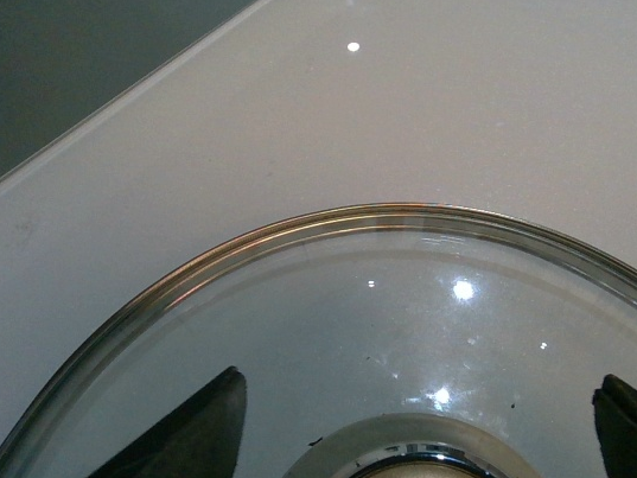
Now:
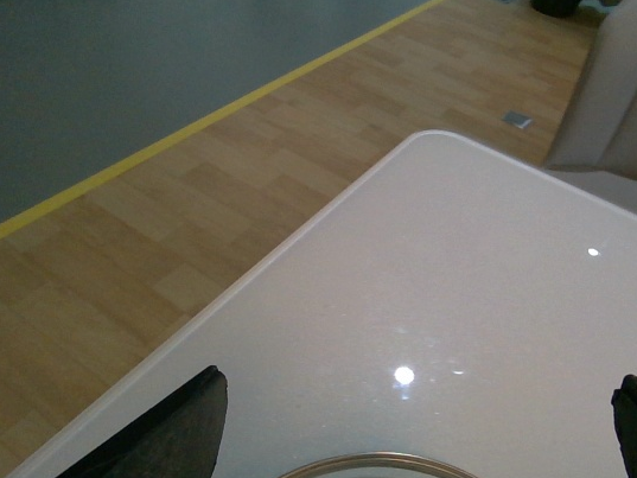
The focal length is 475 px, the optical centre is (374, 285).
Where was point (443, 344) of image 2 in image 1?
[482, 85]
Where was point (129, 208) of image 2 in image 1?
hidden
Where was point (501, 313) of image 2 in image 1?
[570, 45]
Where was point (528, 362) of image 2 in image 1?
[619, 94]
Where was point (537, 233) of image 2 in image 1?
out of view
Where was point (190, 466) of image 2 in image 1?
on the gripper
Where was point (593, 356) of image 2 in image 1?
out of view
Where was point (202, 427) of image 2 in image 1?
on the gripper
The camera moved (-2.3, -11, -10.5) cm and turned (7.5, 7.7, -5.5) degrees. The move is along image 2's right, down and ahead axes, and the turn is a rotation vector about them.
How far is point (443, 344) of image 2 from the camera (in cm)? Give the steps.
In image 1: (482, 85)
Lens distortion: small
With the camera's turn undone = (482, 85) rotated by (-7.5, -7.7, 5.5) degrees = (428, 166)
Disparity in y = 166 - 344 = -178 px
Pixels from centre = 166 - 285 = -119 px
Depth = (focal length × move down - pixels from centre × move ahead) / disparity = (475 × (-11) - (-119) × (-10.5)) / (-178) = (-5225 - 1249.5) / (-178) = -6474.5 / (-178) = 36.4 cm
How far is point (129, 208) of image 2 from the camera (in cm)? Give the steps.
In image 1: hidden, so can't triangulate
Depth ≈ 144.2 cm
